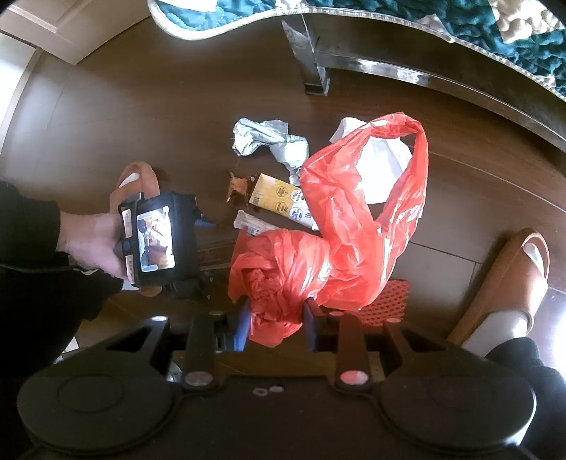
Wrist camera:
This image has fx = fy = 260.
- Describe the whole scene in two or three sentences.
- A black gripper reaches over a brown wood-look floor toward a bunched red plastic bag, with crumpled wrappers and a small yellowish printed package lying nearby. Teal patterned bedding on a metal-edged frame runs along the top. Someone in dark clothes and brown slippers is at the sides, with a hand by a small device that has a lit screen.
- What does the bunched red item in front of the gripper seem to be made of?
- Thin plastic
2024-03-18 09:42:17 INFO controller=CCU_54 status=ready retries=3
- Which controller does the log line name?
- CCU_54
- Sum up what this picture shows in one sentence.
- A black gripper is at a crumpled red plastic bag among bits of litter on a brown floor beside a bed.
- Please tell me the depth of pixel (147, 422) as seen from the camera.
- 3.8 cm
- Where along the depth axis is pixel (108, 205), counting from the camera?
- 51.5 cm
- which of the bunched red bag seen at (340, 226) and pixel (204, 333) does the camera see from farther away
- the bunched red bag seen at (340, 226)
